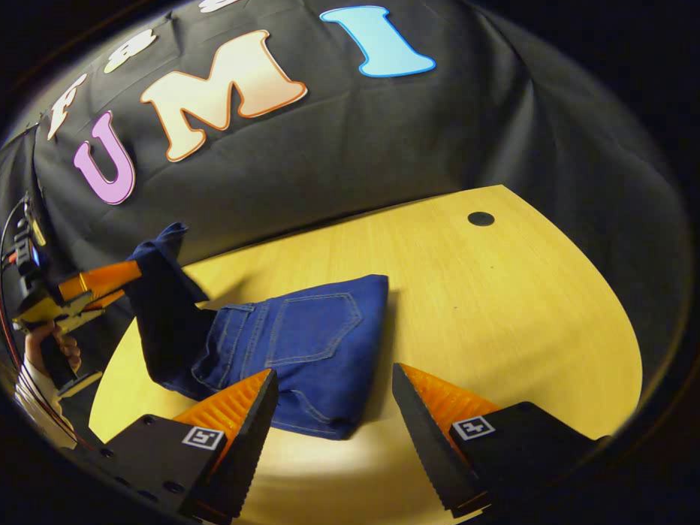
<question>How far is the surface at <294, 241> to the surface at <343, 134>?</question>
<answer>The distance is about 32.6 centimeters.</answer>
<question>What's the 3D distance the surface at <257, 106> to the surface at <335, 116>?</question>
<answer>Estimated: 17.3 centimeters.</answer>
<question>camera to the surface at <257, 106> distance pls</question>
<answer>Approximately 38.6 centimeters.</answer>
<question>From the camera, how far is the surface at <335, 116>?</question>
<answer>Its depth is about 42.1 centimeters.</answer>
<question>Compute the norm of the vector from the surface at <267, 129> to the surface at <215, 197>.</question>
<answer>23.7 centimeters</answer>
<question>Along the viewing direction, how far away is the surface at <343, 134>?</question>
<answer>44.9 centimeters from the camera.</answer>
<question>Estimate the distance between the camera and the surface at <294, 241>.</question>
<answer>Looks like 60.7 centimeters.</answer>
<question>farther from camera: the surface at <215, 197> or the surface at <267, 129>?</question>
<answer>I'd go with the surface at <215, 197>.</answer>
